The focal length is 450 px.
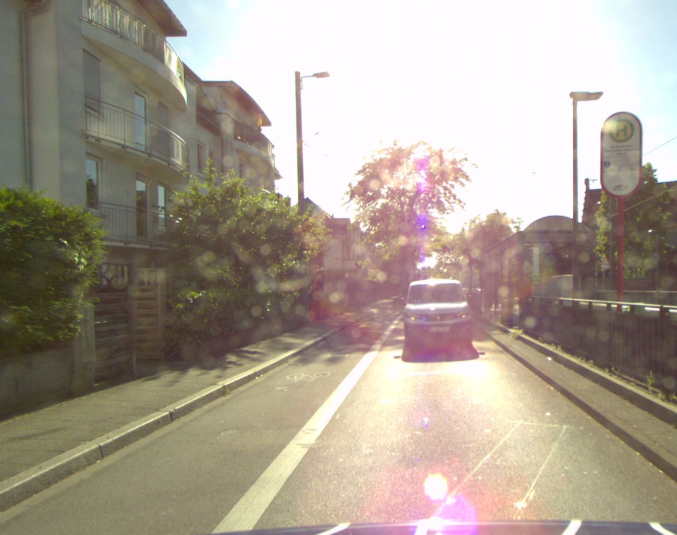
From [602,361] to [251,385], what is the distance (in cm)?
597

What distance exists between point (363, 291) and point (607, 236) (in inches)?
1208

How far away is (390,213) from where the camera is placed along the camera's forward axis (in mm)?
49068

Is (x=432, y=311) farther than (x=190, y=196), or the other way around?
(x=190, y=196)

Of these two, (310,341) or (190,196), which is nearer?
(310,341)

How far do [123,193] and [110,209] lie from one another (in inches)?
31.7

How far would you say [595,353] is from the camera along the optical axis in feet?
19.5

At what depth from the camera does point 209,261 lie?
47.3ft

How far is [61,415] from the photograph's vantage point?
6.36m

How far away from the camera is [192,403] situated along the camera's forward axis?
6912 millimetres

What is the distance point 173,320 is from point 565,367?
24.7ft

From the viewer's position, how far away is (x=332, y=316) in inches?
940

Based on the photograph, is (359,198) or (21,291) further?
(359,198)

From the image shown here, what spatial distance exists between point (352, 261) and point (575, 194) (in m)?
52.1

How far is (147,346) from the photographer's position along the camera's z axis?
9.67m

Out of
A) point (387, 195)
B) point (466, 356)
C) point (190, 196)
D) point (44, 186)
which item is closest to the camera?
point (466, 356)

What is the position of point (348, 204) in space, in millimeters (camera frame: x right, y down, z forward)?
(1596, -6690, 49701)

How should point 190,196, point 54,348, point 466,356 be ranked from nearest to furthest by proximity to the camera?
point 54,348, point 466,356, point 190,196

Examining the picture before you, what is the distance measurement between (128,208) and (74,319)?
31.3 feet

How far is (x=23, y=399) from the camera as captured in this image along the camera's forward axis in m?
6.07

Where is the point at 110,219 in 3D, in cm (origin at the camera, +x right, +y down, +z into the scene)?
(-627, -131, 1461)

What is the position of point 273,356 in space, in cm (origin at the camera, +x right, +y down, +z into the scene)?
(-143, 217, 1125)

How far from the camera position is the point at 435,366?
30.1 feet
